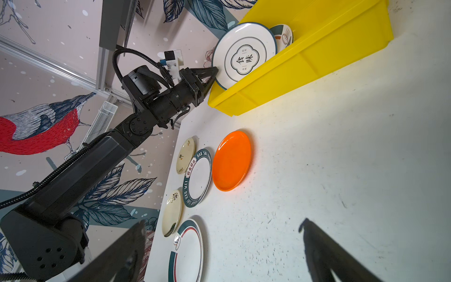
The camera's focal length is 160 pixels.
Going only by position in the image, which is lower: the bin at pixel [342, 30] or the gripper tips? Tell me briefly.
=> The gripper tips are lower in the image.
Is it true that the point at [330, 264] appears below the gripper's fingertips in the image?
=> Yes.
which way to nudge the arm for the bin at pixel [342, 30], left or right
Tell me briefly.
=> My answer: right.
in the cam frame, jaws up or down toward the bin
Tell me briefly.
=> Up, in its own frame.
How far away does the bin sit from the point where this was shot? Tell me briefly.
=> The depth is 21.5 cm.
